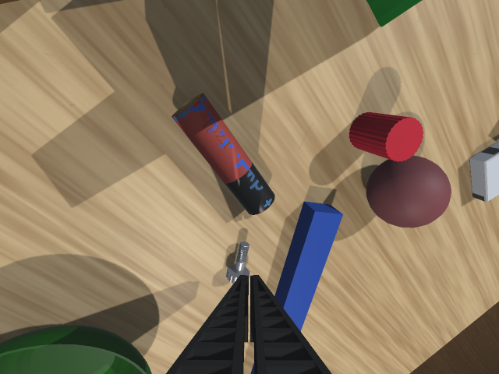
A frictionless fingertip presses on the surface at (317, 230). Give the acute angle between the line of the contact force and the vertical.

about 0 degrees

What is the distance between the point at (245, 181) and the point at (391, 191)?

about 7.9 cm

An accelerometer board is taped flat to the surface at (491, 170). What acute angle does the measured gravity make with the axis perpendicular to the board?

about 0 degrees

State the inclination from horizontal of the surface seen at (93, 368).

about 0 degrees

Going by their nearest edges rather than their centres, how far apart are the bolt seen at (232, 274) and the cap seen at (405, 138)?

about 8.7 cm

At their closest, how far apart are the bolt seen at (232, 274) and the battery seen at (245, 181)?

about 2.1 cm

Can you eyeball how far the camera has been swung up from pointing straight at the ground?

about 25 degrees

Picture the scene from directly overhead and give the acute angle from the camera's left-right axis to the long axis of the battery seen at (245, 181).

about 56 degrees

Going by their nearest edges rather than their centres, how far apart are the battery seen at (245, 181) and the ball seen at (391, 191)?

about 5.8 cm

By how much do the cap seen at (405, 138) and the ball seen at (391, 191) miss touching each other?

about 0.5 cm

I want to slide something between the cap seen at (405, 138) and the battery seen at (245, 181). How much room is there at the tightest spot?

about 5.7 cm

